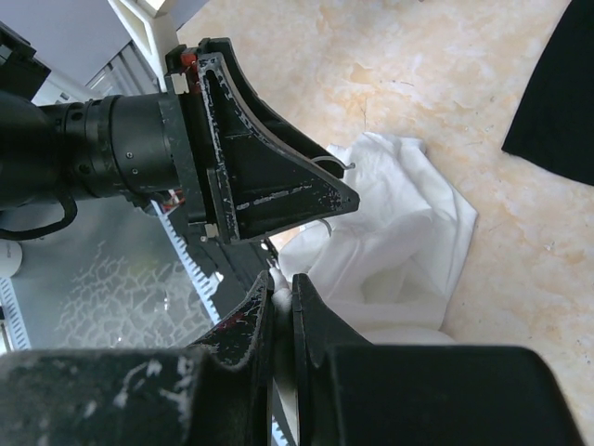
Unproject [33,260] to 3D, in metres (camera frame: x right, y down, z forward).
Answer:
(-0.498, 0.065, 0.680)

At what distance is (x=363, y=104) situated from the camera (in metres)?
0.509

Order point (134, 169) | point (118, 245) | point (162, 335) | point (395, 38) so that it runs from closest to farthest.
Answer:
point (134, 169) → point (395, 38) → point (162, 335) → point (118, 245)

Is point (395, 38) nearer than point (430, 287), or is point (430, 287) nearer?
point (430, 287)

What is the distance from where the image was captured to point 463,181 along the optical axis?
1.457 feet

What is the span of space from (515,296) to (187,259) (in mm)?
441

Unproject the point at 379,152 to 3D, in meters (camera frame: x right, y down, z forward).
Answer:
(0.101, -0.090, 0.447)

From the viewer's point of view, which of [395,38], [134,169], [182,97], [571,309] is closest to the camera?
[182,97]

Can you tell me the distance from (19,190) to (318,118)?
1.383ft

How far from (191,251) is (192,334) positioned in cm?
12.4

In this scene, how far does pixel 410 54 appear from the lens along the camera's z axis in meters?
0.498

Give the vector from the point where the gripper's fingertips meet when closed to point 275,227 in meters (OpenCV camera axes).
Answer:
(-0.009, -0.020, 0.069)

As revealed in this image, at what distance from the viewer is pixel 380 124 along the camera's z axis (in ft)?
1.624

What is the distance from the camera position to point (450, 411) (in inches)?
1.21

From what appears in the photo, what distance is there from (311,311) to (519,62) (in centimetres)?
49.7

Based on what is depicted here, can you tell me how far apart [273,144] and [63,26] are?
2.173 ft

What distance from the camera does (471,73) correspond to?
465 millimetres

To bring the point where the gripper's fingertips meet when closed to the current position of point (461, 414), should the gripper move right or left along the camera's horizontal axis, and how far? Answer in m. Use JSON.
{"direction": "right", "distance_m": 0.018}

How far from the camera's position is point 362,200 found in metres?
0.441

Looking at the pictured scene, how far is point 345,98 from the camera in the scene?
0.520 metres

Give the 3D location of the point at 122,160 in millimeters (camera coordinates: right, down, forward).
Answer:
(-93, -35, 193)

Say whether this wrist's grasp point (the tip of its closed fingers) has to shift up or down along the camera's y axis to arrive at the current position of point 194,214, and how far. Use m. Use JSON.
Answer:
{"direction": "up", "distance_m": 0.027}

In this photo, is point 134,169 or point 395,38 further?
point 395,38

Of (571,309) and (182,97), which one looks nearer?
(182,97)

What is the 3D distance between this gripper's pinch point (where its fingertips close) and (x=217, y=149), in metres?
0.077

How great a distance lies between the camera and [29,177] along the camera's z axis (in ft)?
0.549

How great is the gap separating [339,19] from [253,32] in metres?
0.147
